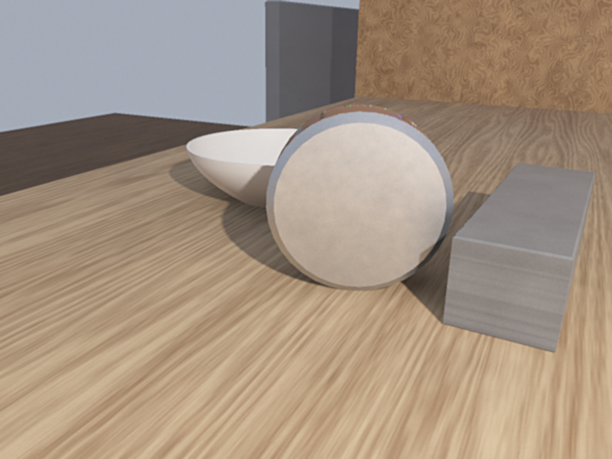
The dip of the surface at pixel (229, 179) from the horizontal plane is 55 degrees.
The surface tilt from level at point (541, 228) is 0 degrees.
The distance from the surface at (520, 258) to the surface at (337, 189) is 3.2 in.
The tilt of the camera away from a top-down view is 70 degrees.
